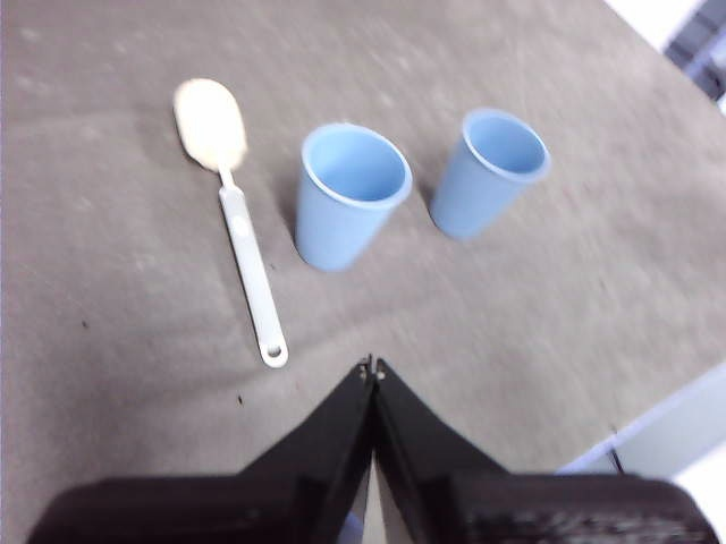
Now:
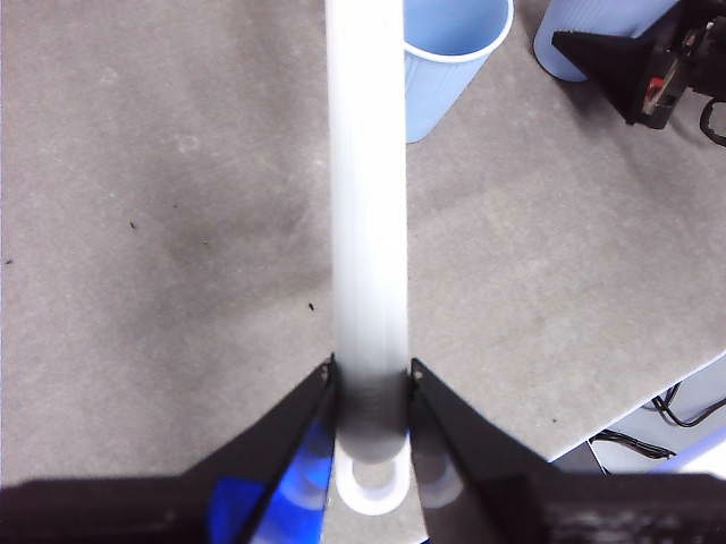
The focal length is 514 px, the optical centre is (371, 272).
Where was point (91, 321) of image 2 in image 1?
[31, 406]
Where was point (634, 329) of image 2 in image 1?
[519, 430]
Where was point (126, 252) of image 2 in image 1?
[74, 346]
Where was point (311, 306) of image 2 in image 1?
[240, 399]
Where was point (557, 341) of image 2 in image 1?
hidden
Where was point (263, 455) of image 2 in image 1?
on the gripper
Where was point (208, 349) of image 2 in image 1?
[139, 436]
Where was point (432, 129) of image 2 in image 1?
[352, 262]
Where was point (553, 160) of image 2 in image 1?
[447, 291]
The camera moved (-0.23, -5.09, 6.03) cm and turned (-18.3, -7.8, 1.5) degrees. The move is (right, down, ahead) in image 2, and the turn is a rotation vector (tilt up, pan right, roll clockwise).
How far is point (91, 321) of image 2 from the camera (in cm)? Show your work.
Match in image 1: (31, 406)
Lens distortion: small
Corrected for the turn = (31, 406) rotated by (18.3, 7.8, -1.5) degrees = (134, 242)
Shift in y = 242 − 321 = -79 px
Pixels from centre = 242 − 272 = -30 px
Depth = (focal length × move down − pixels from centre × move ahead) / shift = (514 × (-5.09) − (-30) × 6.03) / (-79) = (-2616.26 − (-180.9)) / (-79) = -2435.36 / (-79) = 30.8 cm
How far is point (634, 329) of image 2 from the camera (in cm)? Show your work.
Match in image 1: (519, 430)
Lens distortion: small
Corrected for the turn = (519, 430) rotated by (18.3, 7.8, -1.5) degrees = (592, 260)
Shift in y = 260 − 329 = -69 px
Pixels from centre = 260 − 272 = -12 px
Depth = (focal length × move down − pixels from centre × move ahead) / shift = (514 × (-5.09) − (-12) × 6.03) / (-69) = (-2616.26 − (-72.36)) / (-69) = -2543.9 / (-69) = 36.9 cm
